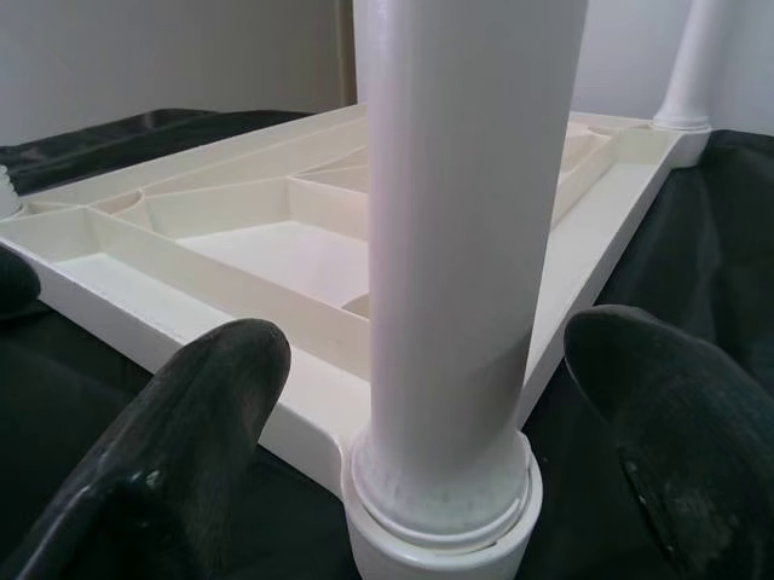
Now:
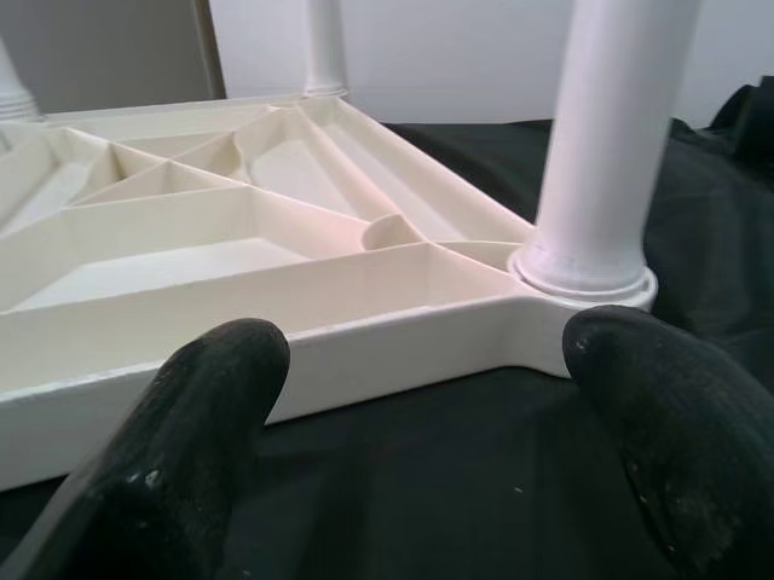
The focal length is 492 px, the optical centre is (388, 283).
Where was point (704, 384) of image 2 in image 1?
on the gripper
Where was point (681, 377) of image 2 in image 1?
on the gripper
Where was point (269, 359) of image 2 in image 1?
on the gripper
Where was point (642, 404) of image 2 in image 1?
on the gripper
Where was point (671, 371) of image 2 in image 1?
on the gripper
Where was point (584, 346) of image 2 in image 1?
on the gripper
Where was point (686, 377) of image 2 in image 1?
on the gripper
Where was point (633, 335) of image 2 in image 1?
on the gripper
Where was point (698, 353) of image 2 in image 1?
on the gripper
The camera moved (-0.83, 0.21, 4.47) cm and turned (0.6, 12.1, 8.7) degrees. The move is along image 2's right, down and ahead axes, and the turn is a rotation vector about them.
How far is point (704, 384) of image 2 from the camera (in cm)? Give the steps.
Match in image 1: it moves with the camera, so can't triangulate
Estimated depth ≈ 6.7 cm
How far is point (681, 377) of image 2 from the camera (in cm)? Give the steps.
Match in image 1: it moves with the camera, so can't triangulate
Estimated depth ≈ 6.9 cm
